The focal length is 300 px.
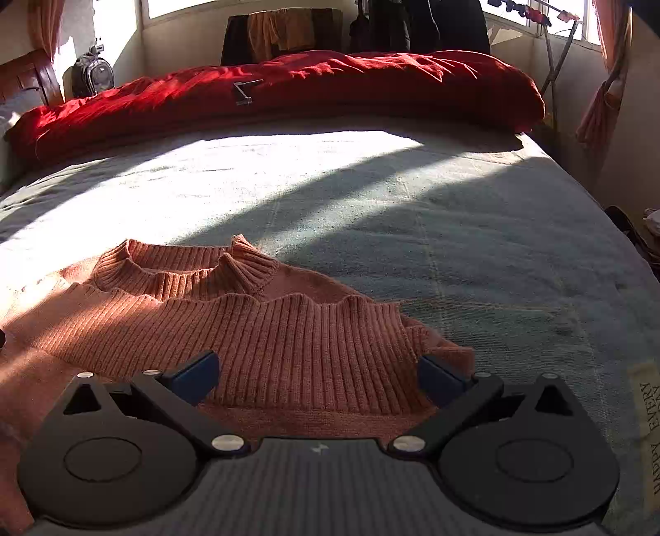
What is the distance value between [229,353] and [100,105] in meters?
1.078

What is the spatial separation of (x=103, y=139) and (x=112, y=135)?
0.040m

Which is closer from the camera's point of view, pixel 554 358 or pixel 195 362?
pixel 195 362

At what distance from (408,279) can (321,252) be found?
0.274ft

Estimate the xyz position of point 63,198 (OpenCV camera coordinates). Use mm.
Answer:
(-538, -181, 462)

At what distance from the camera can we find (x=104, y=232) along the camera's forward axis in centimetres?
34.5

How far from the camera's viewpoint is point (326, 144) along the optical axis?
1.607ft

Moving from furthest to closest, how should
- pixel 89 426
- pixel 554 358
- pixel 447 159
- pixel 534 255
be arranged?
pixel 447 159 > pixel 534 255 > pixel 554 358 > pixel 89 426

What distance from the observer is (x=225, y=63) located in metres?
1.365

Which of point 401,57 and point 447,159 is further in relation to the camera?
point 401,57

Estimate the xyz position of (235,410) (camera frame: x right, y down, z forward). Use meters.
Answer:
(-0.047, 0.071, 0.160)

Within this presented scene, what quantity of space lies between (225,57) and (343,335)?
1.829 metres

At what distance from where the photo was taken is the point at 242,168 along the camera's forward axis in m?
0.444

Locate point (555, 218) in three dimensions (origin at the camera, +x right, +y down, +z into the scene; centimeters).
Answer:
(34.7, -9.7, 35.0)

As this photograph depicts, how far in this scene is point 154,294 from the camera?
241 millimetres

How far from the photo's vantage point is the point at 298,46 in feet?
4.197

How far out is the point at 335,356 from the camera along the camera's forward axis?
0.186m

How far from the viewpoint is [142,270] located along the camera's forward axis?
261 millimetres

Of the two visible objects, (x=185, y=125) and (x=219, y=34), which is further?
(x=219, y=34)

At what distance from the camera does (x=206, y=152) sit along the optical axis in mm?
510

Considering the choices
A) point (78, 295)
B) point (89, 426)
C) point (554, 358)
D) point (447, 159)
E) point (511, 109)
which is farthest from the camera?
point (511, 109)

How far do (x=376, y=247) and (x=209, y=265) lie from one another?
0.515ft

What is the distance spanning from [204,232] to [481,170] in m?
0.438
